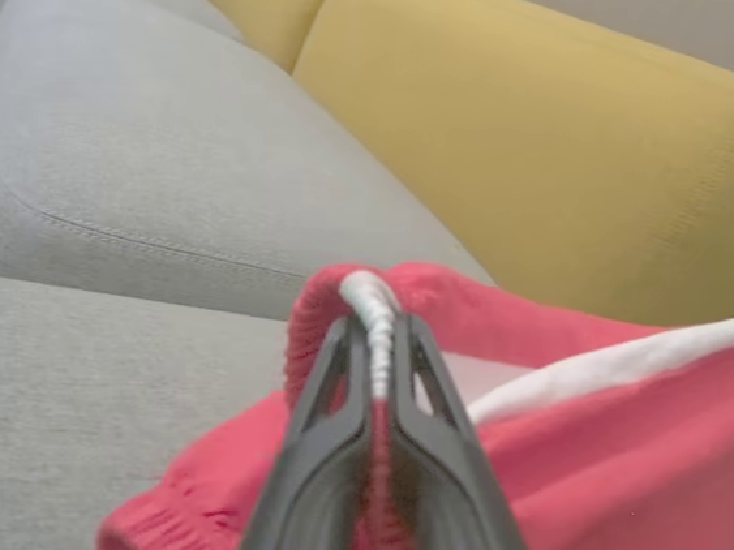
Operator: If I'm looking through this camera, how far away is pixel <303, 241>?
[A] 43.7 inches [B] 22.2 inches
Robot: B
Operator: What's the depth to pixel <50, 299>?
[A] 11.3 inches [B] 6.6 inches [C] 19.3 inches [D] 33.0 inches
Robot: A
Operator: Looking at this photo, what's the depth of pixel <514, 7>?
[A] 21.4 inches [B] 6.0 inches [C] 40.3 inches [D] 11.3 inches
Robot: C
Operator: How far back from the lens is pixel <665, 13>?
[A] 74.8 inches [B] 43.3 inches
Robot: B
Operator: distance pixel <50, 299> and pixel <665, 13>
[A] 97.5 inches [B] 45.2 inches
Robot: B
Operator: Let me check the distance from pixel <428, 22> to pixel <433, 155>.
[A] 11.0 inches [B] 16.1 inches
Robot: A
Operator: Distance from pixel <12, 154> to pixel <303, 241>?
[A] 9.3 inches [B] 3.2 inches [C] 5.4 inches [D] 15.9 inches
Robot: A
